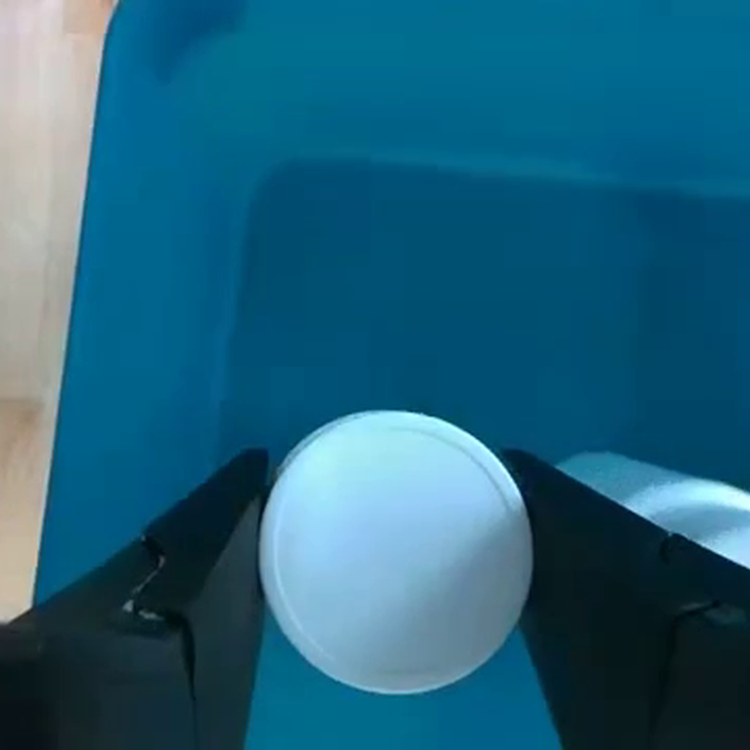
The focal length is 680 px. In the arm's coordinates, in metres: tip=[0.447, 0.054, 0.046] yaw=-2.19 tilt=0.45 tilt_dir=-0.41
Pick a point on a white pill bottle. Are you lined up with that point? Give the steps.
White pill bottle: pixel (396, 548)
Spot straight below the gripper: (397, 489)
Gap right in the image ≈ 0.000 m
Gap up in the image ≈ -0.006 m
Image right, in the arm's axes = (cos(yaw), sin(yaw)) = (cos(-2.19), sin(-2.19)) = (-0.580, -0.814)
Image up, in the arm's axes = (-sin(yaw), cos(yaw)) = (0.814, -0.580)
Move = gap right × image right + gap up × image up = 0.000 × (-0.580, -0.814) + (-0.006) × (0.814, -0.580) = (-0.005, 0.003) m
New position = tip + move = (0.447, 0.054) + (-0.005, 0.003) = (0.442, 0.057) m
Distance to move = √((-0.005)² + 0.003²) = 0.006 m
Lined up (within 0.02 m)? 0.006 < 0.02, so yes
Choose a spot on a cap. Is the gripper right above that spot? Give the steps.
Cap: pixel (288, 555)
Spot straight below the gripper: (397, 489)
Gap right in the image ≈ -0.013 m
Gap up in the image ≈ -0.007 m
Image right, in the arm's axes = (cos(yaw), sin(yaw)) = (cos(-2.19), sin(-2.19)) = (-0.580, -0.814)
Image up, in the arm's axes = (-sin(yaw), cos(yaw)) = (0.814, -0.580)
Move = gap right × image right + gap up × image up = -0.013 × (-0.580, -0.814) + (-0.007) × (0.814, -0.580) = (0.002, 0.015) m
New position = tip + move = (0.447, 0.054) + (0.002, 0.015) = (0.449, 0.069) m
Distance to move = √(0.002² + 0.015²) = 0.015 m
Lined up (within 0.02 m)? 0.015 < 0.02, so yes
